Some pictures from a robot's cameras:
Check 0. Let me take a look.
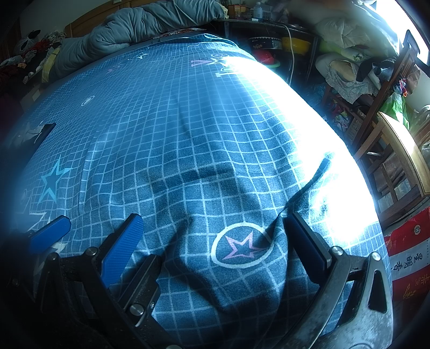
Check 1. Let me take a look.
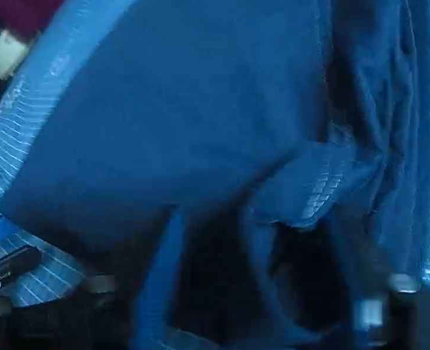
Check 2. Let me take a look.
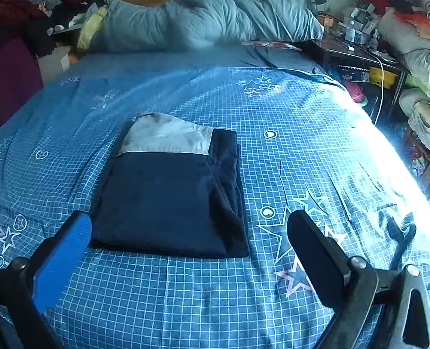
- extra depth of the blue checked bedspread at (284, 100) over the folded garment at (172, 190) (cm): 30.2
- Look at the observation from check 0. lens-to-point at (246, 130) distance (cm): 14.8
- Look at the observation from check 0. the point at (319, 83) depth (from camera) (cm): 100.9
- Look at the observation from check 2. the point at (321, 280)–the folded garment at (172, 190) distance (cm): 32.7
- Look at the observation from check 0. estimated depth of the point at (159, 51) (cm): 43.2
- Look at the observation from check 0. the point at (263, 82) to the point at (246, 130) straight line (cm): 11.8
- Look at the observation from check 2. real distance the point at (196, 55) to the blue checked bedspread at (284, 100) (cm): 59.7
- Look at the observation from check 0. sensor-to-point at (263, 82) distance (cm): 20.9
